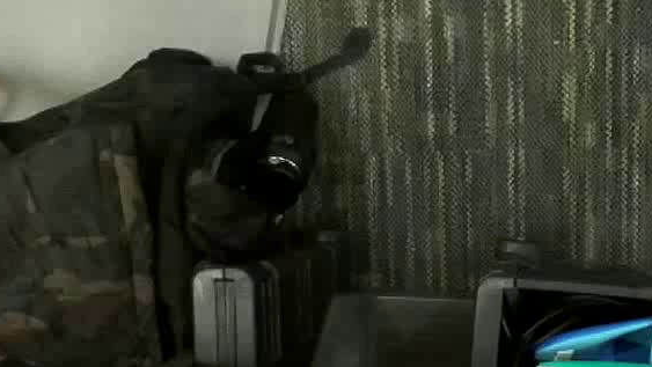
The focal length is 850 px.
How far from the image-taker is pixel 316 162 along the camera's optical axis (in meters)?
1.310

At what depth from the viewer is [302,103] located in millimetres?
1287

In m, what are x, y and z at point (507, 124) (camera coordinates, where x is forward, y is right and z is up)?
(1.247, 0.270, 0.089)

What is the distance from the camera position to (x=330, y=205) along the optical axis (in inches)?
52.03

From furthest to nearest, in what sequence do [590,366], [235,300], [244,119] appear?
[244,119] → [235,300] → [590,366]

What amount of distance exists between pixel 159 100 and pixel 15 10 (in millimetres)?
476

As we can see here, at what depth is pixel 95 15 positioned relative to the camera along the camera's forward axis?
1.359m

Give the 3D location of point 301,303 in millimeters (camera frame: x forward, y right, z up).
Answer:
(1034, -28, -146)

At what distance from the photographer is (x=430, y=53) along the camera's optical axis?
1269 millimetres

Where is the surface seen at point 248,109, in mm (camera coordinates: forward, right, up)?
(1197, -102, 100)

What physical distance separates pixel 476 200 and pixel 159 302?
20.81 inches

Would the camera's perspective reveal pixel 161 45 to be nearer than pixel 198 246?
No

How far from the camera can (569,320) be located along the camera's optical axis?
2.867 ft

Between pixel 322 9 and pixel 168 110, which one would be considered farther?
pixel 322 9

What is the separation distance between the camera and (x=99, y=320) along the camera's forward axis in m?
0.934

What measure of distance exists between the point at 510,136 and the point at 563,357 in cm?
49.4

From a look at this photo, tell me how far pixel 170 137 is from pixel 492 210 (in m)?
0.509

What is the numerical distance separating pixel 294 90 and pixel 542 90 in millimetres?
365

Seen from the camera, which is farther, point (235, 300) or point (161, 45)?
point (161, 45)

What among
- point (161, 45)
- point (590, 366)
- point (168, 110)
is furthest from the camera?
point (161, 45)

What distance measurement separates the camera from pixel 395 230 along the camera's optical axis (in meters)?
1.299

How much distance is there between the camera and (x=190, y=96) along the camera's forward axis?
41.23 inches

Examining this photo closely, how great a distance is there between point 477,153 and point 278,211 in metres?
0.341
